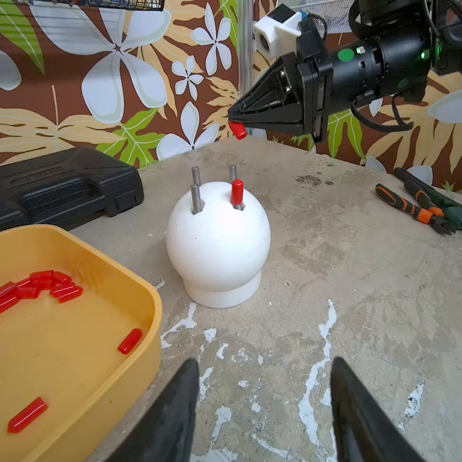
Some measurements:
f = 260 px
Q: Depth-wise, the sleeves or the ball: which comes first?
A: The ball.
Q: How much is the width of the ball?
A: 4.3 in.
Q: What's the camera's distance to the tool case?
A: 14.2 in.
Q: Range to the worktop?
A: 12.5 in.
